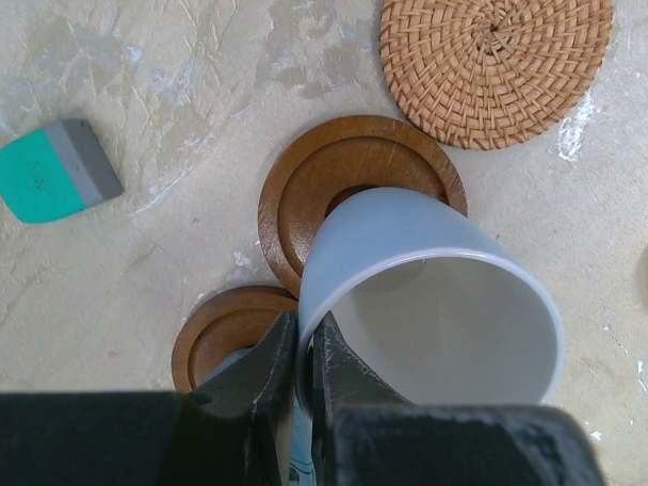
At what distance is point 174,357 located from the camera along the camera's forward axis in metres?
0.246

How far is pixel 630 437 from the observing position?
0.262m

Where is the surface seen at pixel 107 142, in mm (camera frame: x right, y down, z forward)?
(-115, -53, 221)

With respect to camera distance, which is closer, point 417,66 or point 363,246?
point 363,246

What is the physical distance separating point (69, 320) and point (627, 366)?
1.126 ft

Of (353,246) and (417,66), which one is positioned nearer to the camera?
(353,246)

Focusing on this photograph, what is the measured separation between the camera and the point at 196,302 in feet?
0.809

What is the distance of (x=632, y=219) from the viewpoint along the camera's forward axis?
0.723 ft

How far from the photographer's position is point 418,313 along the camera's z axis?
195 mm

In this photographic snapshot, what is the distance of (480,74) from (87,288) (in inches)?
9.72

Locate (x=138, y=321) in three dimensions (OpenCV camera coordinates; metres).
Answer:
(-0.113, 0.048, 0.252)

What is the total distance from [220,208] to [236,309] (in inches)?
2.26

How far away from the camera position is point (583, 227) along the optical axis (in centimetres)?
22.3

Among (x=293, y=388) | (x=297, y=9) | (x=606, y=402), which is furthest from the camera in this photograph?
(x=606, y=402)

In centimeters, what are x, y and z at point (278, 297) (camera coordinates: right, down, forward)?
(-2.5, 3.1, 23.2)

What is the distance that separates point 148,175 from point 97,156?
0.026 m

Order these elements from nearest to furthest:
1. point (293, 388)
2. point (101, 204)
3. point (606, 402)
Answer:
point (293, 388), point (101, 204), point (606, 402)

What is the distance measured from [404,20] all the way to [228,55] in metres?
0.087

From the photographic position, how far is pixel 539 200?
0.721 ft

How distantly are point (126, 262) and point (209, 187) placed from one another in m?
0.069

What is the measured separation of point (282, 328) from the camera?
4.75 inches

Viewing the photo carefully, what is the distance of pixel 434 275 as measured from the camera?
0.650ft

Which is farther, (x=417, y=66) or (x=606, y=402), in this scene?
(x=606, y=402)
